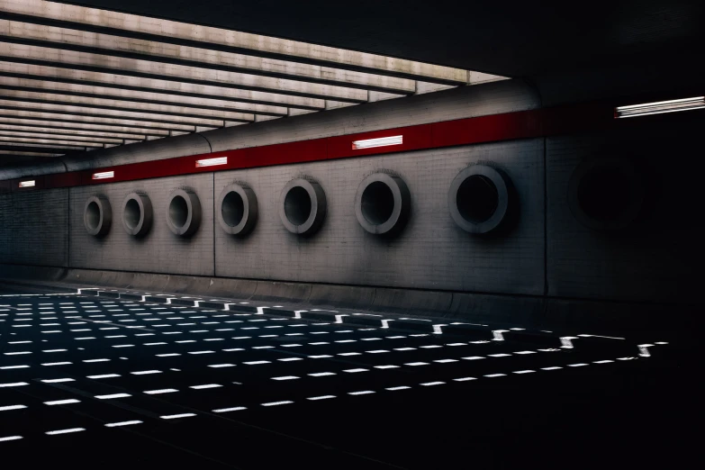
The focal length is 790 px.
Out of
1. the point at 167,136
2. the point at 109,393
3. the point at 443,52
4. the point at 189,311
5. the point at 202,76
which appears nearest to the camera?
the point at 109,393

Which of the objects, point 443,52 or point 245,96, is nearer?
point 443,52

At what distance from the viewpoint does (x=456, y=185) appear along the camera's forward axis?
46.5 feet

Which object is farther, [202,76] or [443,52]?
[202,76]

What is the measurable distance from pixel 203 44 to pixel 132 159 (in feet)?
43.4

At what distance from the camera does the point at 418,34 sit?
1023 centimetres

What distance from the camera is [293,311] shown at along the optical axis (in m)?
15.8

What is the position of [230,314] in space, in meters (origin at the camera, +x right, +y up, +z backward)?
(-2.53, -1.65, -16.44)

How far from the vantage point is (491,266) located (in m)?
13.8

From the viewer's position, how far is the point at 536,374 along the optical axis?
8695mm

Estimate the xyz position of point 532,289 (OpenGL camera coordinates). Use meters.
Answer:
(2.97, -0.90, -13.12)

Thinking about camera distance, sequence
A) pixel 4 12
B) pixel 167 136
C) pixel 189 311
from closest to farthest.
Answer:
pixel 4 12
pixel 189 311
pixel 167 136

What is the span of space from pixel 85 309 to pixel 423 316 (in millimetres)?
7874

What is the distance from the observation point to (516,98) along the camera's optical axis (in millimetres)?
13289

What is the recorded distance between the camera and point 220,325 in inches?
560

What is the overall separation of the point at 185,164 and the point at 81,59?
29.5ft

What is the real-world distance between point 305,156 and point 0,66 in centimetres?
680

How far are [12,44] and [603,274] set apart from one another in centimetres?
947

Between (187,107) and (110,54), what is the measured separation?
4.76m

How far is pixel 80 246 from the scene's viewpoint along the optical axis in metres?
26.0

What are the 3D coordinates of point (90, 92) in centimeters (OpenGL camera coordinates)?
(-480, 261, -1455)

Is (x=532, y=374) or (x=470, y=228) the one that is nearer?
(x=532, y=374)

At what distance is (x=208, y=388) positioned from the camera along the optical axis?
7797 millimetres
